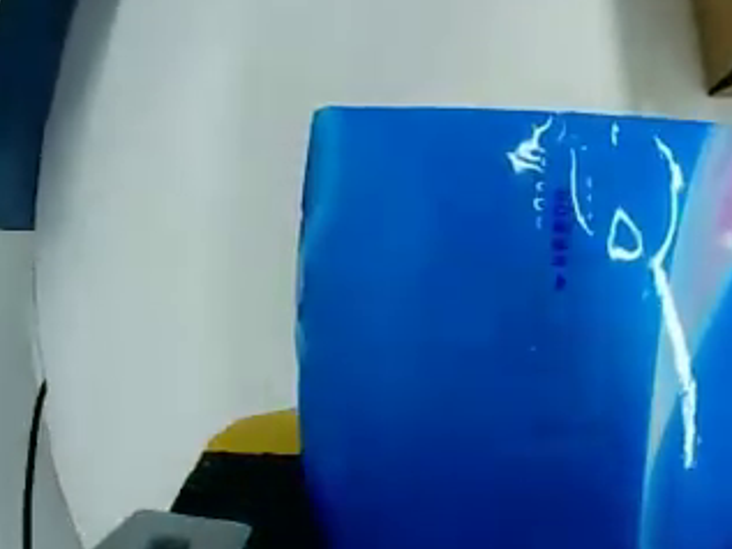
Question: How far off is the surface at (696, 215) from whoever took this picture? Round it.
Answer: 5 centimeters

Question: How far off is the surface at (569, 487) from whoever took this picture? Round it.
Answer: 6 centimeters

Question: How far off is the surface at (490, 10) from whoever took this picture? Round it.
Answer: 13 centimeters

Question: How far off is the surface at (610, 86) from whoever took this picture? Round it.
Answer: 12 centimeters

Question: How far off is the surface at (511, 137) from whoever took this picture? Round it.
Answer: 6 centimeters

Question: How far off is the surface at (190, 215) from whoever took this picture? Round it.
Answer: 17 centimeters

